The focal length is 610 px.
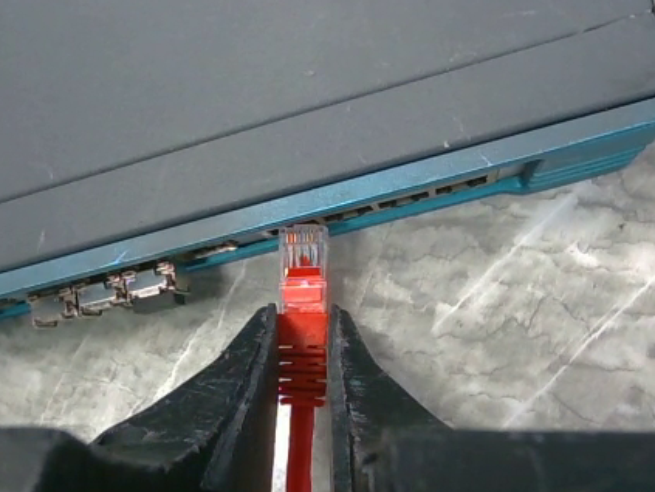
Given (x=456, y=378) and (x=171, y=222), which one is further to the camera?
(x=456, y=378)

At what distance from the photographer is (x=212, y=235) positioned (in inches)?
5.04

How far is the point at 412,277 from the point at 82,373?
3.89 inches

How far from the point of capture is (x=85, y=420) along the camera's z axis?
0.569 ft

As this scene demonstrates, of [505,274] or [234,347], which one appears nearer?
[234,347]

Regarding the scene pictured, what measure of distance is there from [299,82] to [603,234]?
0.08m

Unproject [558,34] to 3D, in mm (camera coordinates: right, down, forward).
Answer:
(44, -41, 117)

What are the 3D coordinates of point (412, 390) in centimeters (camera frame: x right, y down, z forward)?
(2.2, 3.7, 15.6)

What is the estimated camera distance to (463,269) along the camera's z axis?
0.16 metres

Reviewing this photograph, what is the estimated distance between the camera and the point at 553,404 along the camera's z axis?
0.488 ft

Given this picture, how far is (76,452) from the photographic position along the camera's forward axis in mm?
38

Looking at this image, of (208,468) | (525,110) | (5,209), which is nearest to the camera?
(208,468)

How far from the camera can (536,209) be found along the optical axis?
6.14 inches

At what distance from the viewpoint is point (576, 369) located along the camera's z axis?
5.85 inches

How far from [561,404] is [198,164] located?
103 millimetres

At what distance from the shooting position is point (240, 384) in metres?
0.10

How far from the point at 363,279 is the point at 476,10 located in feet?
0.24

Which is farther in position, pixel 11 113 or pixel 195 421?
pixel 11 113

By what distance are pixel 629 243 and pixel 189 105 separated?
0.11 m

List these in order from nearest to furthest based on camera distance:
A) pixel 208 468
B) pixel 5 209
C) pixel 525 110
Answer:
1. pixel 208 468
2. pixel 525 110
3. pixel 5 209

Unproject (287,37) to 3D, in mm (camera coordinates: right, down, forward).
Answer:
(-9, -44, 129)

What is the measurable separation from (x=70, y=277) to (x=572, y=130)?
10.9cm

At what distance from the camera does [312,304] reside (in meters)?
0.14
